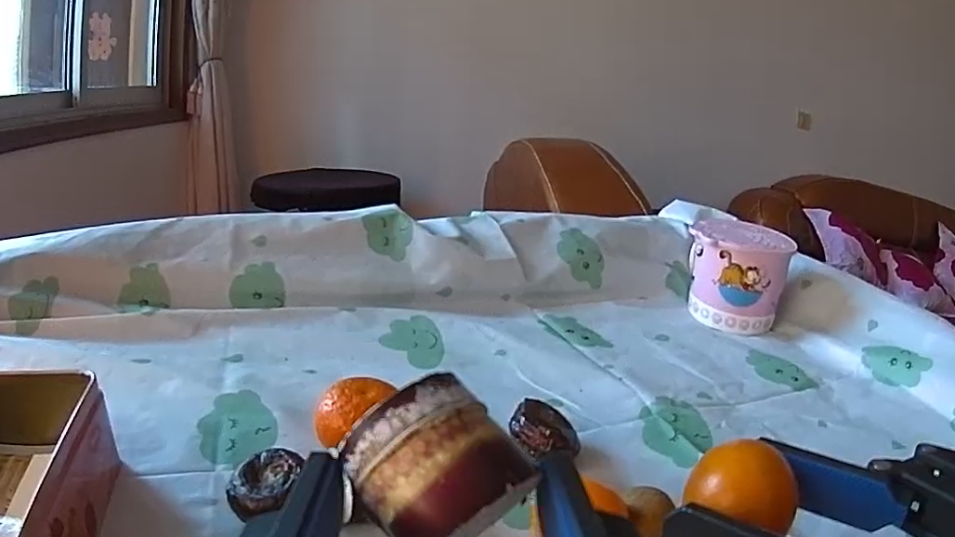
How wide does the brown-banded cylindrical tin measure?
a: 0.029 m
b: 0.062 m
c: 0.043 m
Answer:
a
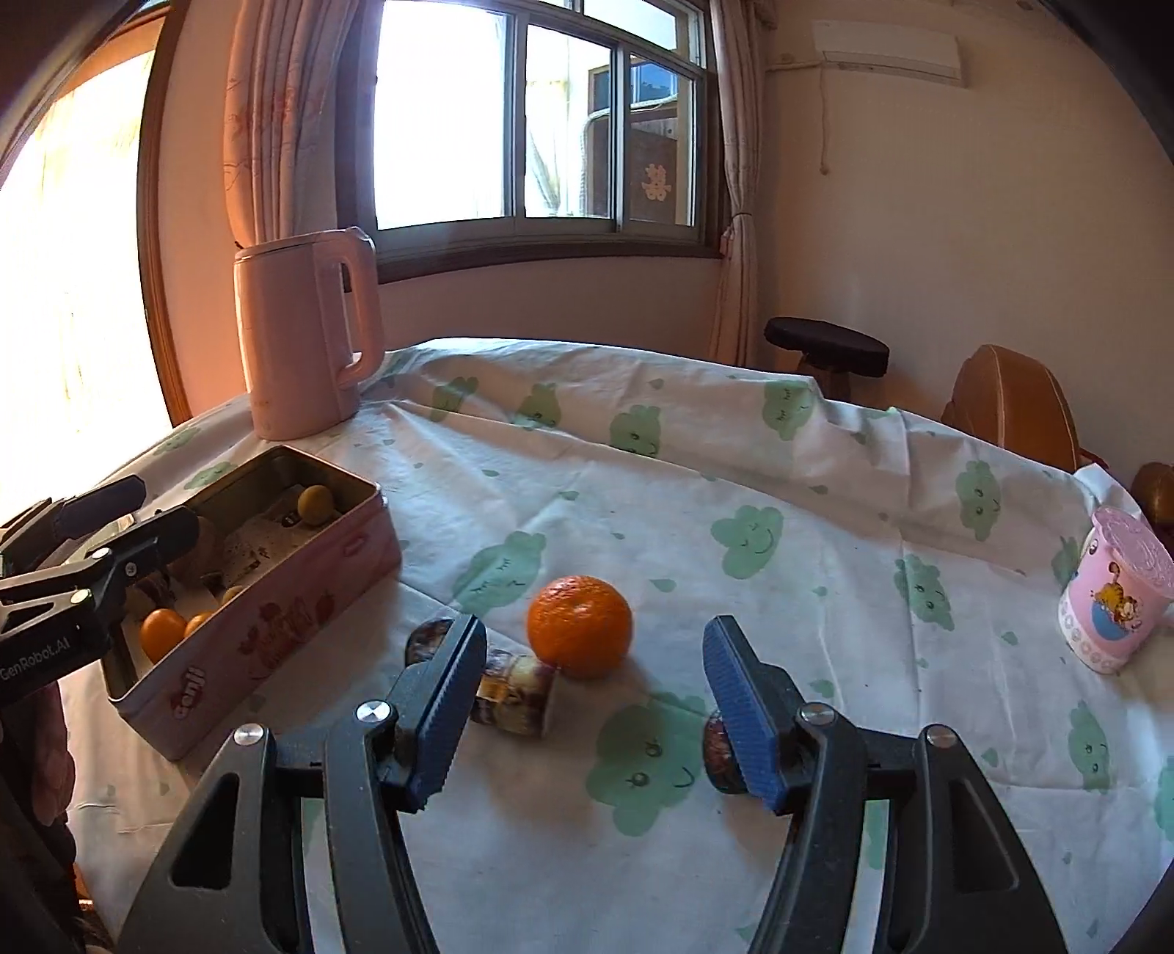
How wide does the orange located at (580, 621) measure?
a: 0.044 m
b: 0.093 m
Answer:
a
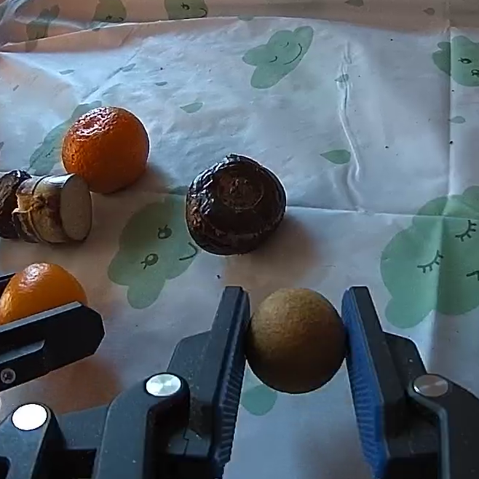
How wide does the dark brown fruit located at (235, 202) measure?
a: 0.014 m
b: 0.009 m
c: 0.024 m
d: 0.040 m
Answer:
d
